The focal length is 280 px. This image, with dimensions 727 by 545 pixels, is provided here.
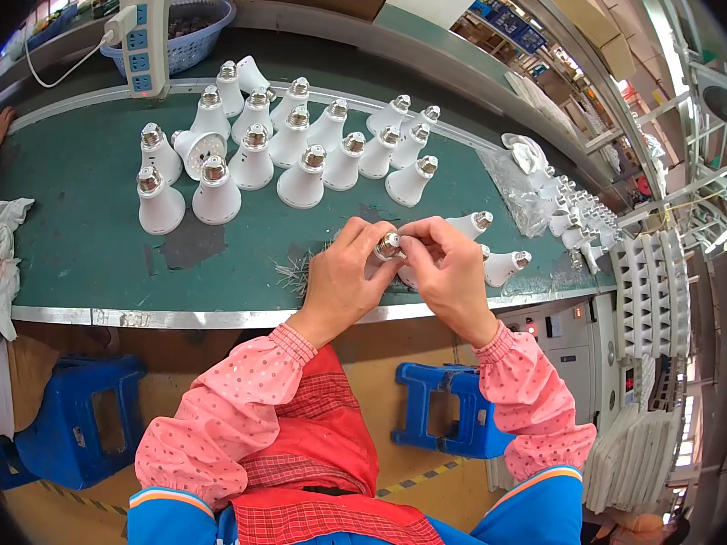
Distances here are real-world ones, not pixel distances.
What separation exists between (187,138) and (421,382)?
1.07 metres

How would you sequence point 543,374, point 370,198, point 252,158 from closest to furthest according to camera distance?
point 543,374
point 252,158
point 370,198

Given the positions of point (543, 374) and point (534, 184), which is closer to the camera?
point (543, 374)

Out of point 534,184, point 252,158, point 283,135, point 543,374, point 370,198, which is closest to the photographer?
point 543,374

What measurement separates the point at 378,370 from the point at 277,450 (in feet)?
3.30

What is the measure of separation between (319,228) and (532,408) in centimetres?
35.8

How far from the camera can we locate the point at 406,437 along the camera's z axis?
3.295ft

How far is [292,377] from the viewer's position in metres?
0.26

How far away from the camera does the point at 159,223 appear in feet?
0.86

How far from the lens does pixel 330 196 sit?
389 millimetres

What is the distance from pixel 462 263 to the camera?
0.25 metres

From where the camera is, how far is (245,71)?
0.33 meters

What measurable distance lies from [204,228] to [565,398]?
51.2cm

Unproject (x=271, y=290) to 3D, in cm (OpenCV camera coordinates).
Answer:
(-11.0, 2.1, 32.1)

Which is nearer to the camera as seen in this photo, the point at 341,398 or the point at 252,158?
the point at 252,158

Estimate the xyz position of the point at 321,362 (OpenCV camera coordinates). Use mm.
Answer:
(-71, 154, 458)

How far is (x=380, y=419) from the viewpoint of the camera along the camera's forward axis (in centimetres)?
112.0

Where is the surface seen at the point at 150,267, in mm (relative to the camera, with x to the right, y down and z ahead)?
(-256, -7, 263)

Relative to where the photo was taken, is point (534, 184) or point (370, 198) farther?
point (534, 184)

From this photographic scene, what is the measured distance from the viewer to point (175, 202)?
0.28 metres

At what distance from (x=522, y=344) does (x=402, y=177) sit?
31.1cm

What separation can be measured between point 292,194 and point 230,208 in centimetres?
8.4

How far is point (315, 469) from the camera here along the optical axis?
0.30 meters
